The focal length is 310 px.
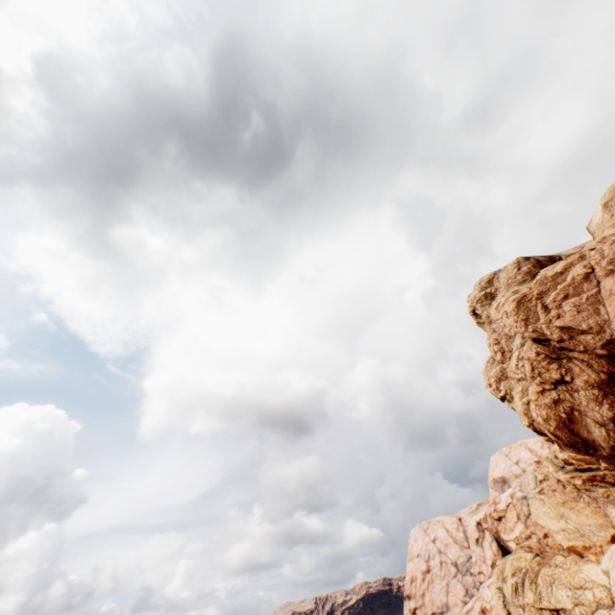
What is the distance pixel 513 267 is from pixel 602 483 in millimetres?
43753

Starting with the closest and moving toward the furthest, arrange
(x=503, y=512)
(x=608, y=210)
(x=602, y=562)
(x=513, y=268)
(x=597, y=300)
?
1. (x=597, y=300)
2. (x=608, y=210)
3. (x=513, y=268)
4. (x=602, y=562)
5. (x=503, y=512)

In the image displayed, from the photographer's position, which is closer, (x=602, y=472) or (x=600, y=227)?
(x=600, y=227)

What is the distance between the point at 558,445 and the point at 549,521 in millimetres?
60700

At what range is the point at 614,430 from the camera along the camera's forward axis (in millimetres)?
17484

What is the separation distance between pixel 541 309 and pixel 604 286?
3360 millimetres

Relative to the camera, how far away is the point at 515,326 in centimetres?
2170

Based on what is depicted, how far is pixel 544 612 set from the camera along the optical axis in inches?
2121

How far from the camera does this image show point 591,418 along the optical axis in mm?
18406

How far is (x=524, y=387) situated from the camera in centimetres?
2273

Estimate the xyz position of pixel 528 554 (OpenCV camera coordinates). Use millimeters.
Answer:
(45380, 50695, 63000)

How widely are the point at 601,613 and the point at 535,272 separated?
190ft

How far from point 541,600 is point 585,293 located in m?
69.2

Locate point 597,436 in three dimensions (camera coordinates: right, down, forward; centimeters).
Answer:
(1731, 772, 1838)

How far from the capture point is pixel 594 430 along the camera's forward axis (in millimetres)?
18406

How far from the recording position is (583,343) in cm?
1822

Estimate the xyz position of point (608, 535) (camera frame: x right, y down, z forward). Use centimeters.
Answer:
(4886, 3702, 4988)

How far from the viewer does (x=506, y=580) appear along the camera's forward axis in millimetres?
61562

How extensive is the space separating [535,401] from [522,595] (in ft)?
215

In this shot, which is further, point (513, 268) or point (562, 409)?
point (513, 268)

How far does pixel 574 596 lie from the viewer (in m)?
51.8

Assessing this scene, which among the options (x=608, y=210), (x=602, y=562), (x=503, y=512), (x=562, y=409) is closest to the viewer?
(x=562, y=409)

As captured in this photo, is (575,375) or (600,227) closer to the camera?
(575,375)
